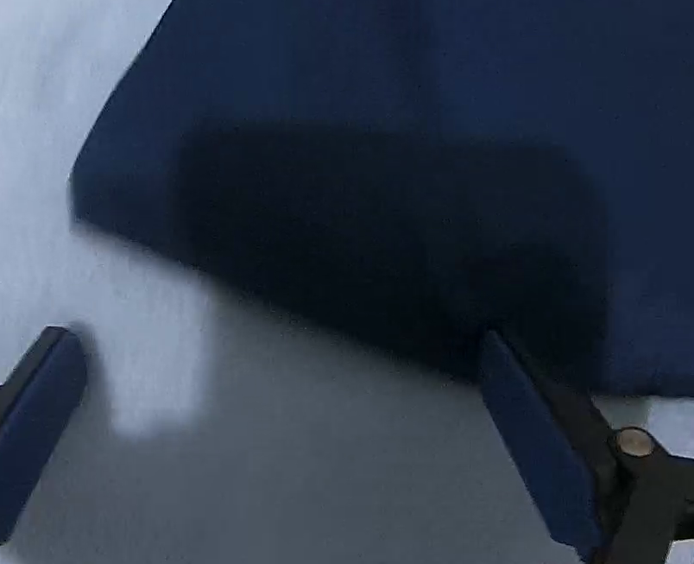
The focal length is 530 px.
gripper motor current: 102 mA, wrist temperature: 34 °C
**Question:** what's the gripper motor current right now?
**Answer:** the gripper motor current is 102 mA.

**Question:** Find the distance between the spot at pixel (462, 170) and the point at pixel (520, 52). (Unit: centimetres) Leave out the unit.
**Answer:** 4.5

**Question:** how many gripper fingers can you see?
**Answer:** two fingers

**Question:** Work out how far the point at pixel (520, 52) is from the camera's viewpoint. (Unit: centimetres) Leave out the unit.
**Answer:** 13.8

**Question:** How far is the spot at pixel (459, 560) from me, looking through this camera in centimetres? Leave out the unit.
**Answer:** 12.0

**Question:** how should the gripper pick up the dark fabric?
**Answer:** pinch it gently by a free edge or corner and lift slowly so it doesn't slip or bunch up.

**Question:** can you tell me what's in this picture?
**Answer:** a close-up of dark blue fabric lying on a pale surface, with a gripper's blue-padded fingers at the edges and a shadow falling across the scene.

